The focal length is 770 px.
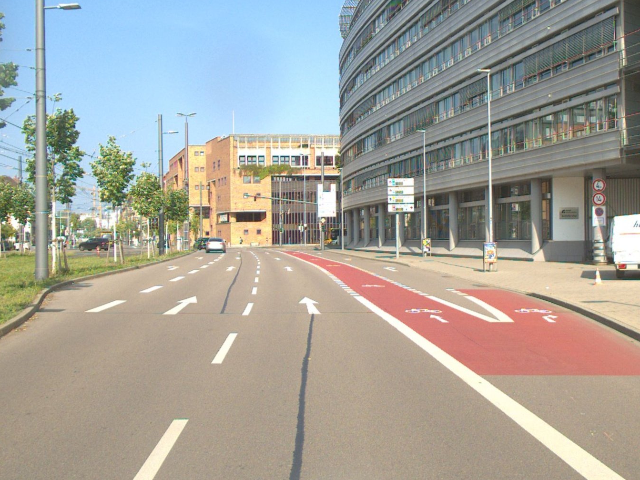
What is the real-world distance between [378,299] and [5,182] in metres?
49.2

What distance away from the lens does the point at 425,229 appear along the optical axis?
55734 mm

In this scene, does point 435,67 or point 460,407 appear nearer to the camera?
point 460,407

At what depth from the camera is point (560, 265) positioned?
34.6 m

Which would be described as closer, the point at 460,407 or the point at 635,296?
the point at 460,407

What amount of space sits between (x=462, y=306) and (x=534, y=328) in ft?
15.4

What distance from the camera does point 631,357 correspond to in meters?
9.96

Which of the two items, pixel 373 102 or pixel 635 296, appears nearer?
pixel 635 296

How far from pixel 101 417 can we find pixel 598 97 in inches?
1264

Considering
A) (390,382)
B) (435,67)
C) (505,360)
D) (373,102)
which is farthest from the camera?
(373,102)

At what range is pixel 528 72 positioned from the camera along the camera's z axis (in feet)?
133

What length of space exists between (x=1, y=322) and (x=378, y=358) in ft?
21.1

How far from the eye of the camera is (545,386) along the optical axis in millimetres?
8028

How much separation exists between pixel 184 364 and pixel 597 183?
98.5ft

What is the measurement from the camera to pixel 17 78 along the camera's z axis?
17098mm

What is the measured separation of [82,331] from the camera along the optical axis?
508 inches

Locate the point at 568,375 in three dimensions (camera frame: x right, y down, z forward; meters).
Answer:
(2.84, 1.48, 8.66)

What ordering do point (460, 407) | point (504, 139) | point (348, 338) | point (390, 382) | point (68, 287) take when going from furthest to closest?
point (504, 139) > point (68, 287) > point (348, 338) > point (390, 382) > point (460, 407)

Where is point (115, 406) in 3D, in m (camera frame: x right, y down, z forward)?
(-1.83, 1.42, 7.04)

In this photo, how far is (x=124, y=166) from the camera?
128ft

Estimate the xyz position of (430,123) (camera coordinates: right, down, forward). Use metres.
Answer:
(7.98, -8.07, 55.34)

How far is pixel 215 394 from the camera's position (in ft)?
25.3

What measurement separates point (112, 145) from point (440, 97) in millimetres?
23667
